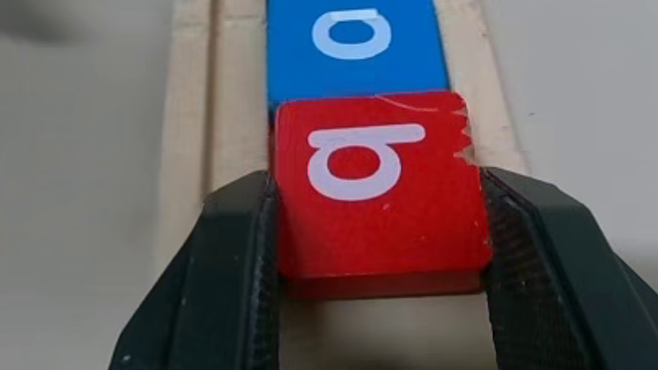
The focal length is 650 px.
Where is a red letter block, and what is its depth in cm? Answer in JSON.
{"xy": [382, 218], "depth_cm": 9.1}
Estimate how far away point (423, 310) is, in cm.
9.7
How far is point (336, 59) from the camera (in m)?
0.115
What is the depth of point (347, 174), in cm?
9.5
